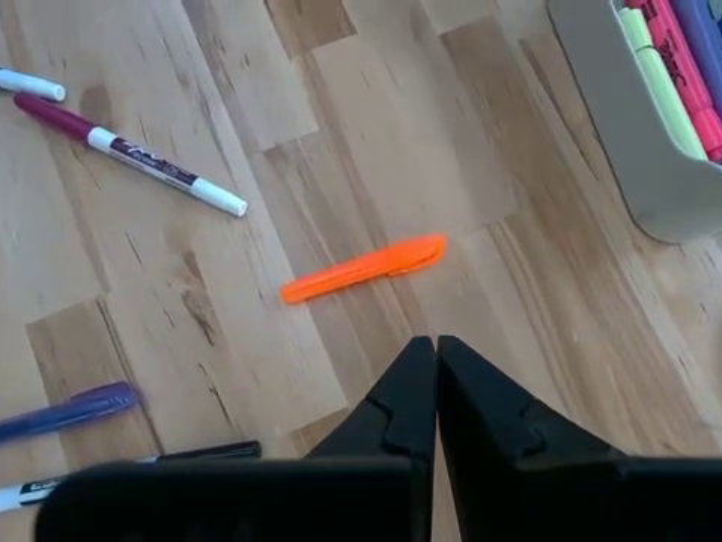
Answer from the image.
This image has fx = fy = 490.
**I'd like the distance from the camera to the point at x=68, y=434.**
9.4 inches

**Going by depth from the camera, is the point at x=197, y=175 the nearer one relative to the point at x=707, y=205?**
no

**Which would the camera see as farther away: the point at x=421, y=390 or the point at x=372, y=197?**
the point at x=372, y=197

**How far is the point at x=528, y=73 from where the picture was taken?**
11.2 inches

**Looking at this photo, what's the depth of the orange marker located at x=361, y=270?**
9.9 inches

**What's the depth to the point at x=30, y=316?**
9.9 inches

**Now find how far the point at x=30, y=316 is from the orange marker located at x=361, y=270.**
6.5 inches

